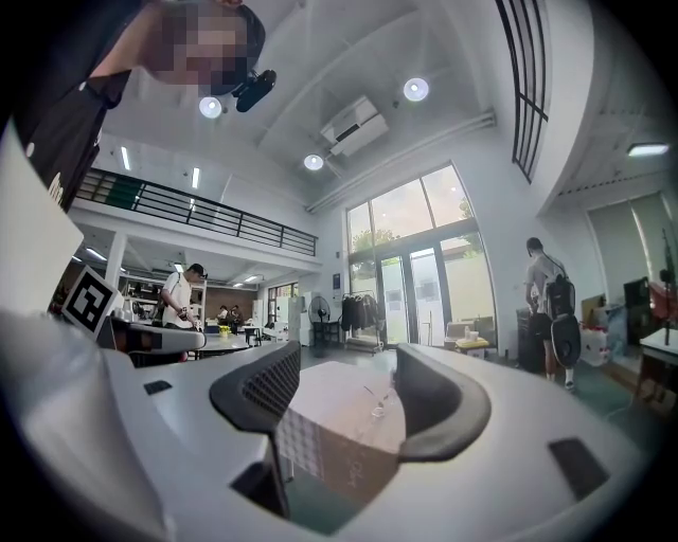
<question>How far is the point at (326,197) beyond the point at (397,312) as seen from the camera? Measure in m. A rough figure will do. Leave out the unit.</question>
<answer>1.4</answer>
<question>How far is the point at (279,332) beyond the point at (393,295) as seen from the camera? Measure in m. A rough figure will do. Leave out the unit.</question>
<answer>2.0</answer>
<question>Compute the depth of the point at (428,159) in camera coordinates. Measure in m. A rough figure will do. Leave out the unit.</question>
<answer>3.4</answer>
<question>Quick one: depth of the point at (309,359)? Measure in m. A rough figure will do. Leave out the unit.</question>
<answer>3.3</answer>
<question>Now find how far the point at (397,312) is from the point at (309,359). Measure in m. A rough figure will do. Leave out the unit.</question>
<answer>2.4</answer>
